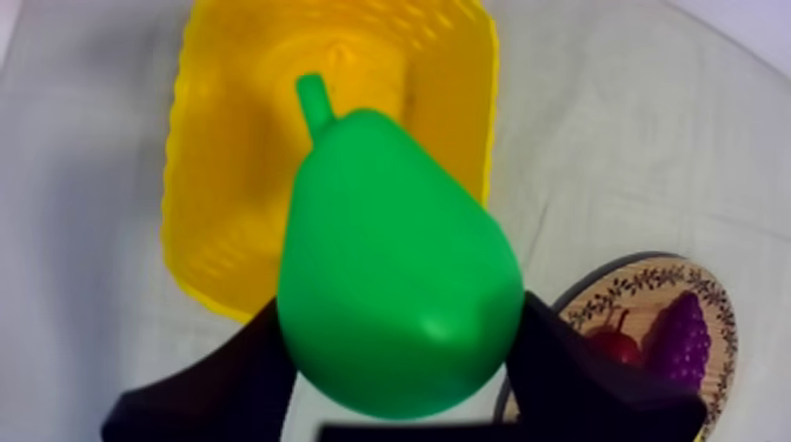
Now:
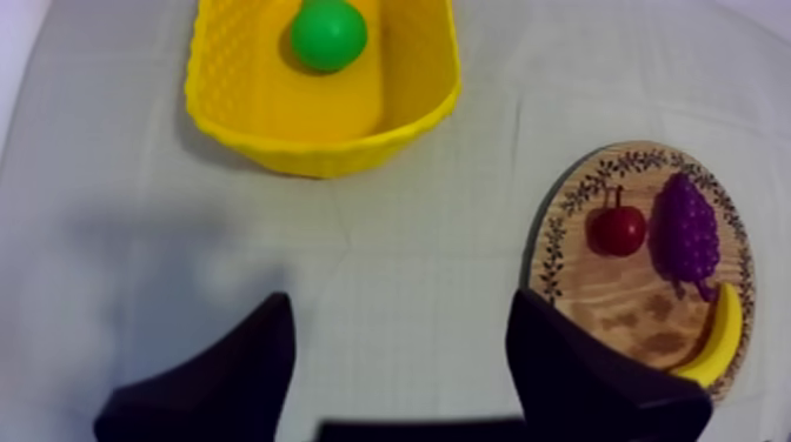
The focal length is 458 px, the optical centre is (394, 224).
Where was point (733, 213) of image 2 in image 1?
[732, 328]
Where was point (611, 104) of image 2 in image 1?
[646, 206]
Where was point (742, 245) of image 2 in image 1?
[729, 358]
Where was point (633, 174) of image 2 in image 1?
[645, 292]
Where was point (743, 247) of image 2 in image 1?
[729, 360]
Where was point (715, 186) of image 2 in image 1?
[723, 302]
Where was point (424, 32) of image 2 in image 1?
[456, 151]
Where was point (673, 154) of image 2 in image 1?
[692, 270]
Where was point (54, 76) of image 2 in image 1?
[23, 101]
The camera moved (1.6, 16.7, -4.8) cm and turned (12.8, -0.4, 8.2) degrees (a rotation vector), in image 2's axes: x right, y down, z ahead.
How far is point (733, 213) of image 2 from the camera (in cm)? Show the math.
Match in image 1: (732, 328)
Lens distortion: too large to triangulate
Depth ≈ 43.2 cm
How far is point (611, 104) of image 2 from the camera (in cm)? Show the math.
Match in image 1: (646, 206)
Lens distortion: too large to triangulate
Depth ≈ 44.5 cm
